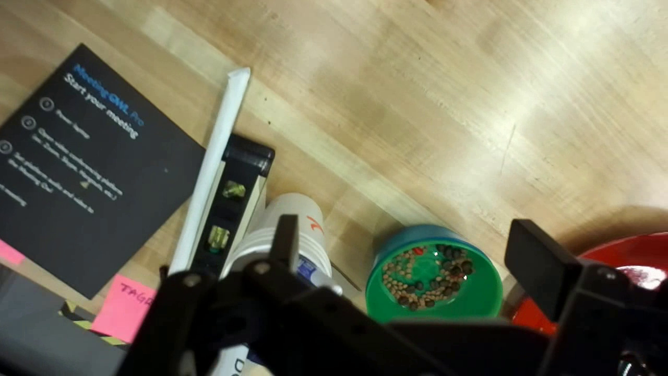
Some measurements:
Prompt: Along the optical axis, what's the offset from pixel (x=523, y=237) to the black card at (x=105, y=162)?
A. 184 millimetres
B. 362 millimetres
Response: A. 184 millimetres

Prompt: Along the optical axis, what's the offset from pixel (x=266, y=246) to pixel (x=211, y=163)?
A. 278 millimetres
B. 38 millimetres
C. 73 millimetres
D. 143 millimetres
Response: C. 73 millimetres

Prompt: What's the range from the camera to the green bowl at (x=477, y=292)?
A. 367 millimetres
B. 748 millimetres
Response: A. 367 millimetres

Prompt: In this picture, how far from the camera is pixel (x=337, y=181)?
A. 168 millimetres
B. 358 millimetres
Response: B. 358 millimetres

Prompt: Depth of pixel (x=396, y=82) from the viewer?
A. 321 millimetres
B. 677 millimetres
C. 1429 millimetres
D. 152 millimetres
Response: A. 321 millimetres

